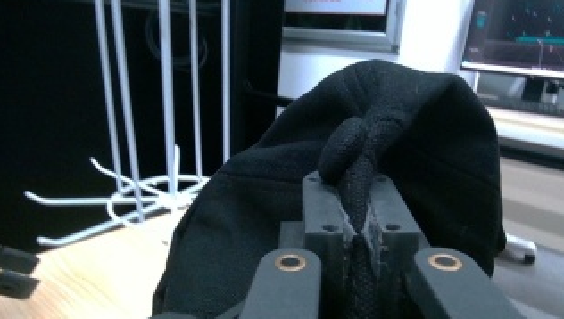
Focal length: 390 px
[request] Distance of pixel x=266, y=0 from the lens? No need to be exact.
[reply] about 5 ft
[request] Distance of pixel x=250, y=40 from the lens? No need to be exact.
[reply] about 5 ft
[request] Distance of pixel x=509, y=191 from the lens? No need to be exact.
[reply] about 4 ft
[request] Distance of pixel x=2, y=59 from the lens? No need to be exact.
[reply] about 4 ft
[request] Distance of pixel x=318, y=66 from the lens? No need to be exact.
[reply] about 6 ft
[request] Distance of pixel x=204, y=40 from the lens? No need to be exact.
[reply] about 5 ft
